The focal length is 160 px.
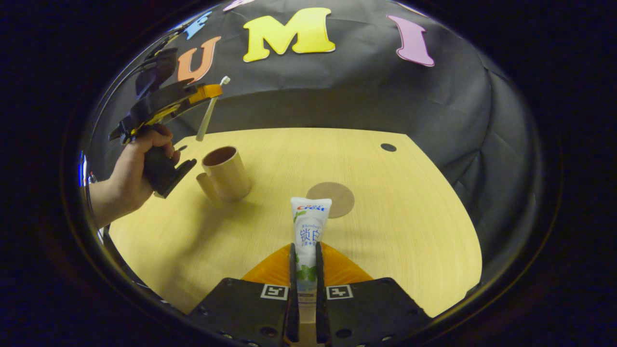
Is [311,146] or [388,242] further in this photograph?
[311,146]

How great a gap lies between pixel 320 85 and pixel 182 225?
0.60m

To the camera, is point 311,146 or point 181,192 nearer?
point 181,192

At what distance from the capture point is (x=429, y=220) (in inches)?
8.91

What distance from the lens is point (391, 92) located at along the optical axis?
40.9 centimetres

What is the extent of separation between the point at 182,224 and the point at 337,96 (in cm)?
61.0

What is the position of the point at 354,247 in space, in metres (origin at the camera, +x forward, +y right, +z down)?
(0.207, 0.069, 0.121)

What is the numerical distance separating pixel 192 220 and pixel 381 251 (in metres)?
0.36

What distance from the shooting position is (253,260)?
0.630ft

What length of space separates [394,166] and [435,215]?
0.18 m

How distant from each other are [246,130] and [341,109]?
0.39 metres

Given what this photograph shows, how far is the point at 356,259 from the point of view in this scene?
0.627 ft

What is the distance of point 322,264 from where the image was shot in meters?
0.10

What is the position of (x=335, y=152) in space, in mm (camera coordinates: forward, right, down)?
(413, 71, -79)

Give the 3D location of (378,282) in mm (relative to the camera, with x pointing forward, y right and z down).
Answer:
(62, 40, 68)

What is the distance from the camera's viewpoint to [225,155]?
10.92 inches

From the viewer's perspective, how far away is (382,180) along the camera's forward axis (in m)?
0.32

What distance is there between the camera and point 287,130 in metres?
0.54

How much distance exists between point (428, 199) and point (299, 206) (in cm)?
29.3

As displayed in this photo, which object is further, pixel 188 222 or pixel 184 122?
pixel 184 122

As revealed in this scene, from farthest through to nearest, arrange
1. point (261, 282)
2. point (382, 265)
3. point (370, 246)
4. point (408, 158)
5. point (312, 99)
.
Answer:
point (312, 99) → point (408, 158) → point (370, 246) → point (382, 265) → point (261, 282)

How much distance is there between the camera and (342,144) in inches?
17.66

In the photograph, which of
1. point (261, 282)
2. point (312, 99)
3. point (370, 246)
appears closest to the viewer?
point (261, 282)
